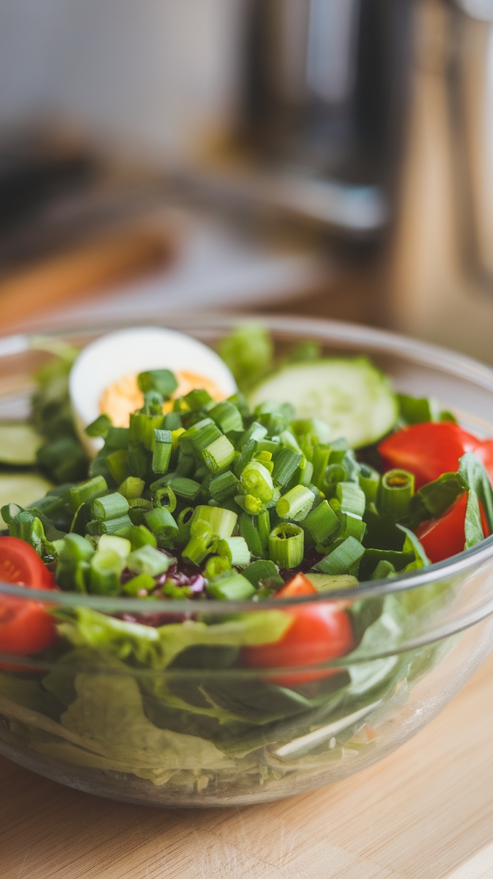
- viewer distance to point <396, 412>: 15.1 in.
- deeper of the cucumber slice near <335, 397> and point <214, 455>: The cucumber slice near <335, 397>.
- the hard boiled egg half near <132, 358> rearward offset from the green onion piece near <396, 493>: 3.0 in.
